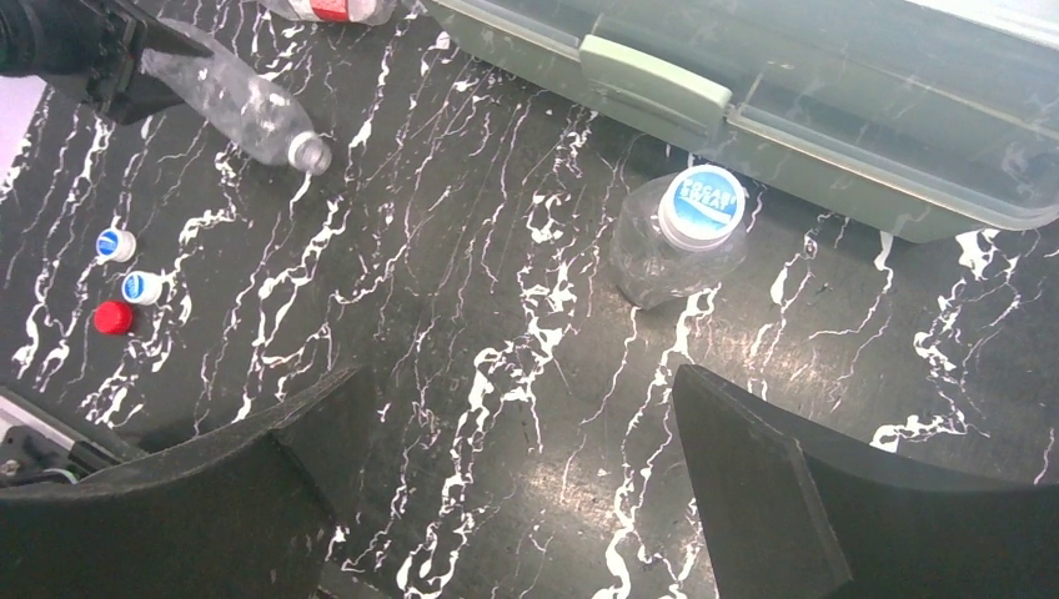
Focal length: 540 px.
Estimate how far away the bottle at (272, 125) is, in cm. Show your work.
Physical size: about 15.1 cm
Endpoints: (178, 55), (327, 167)
Size in the image = sqrt((327 - 178)^2 + (167 - 55)^2) = 186 px
Distance from the camera = focal length * physical size / size in the image = 540 * 15.1 / 186 = 43.8 cm
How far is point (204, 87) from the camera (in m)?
0.453
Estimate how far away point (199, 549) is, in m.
0.070
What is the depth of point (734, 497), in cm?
10.5
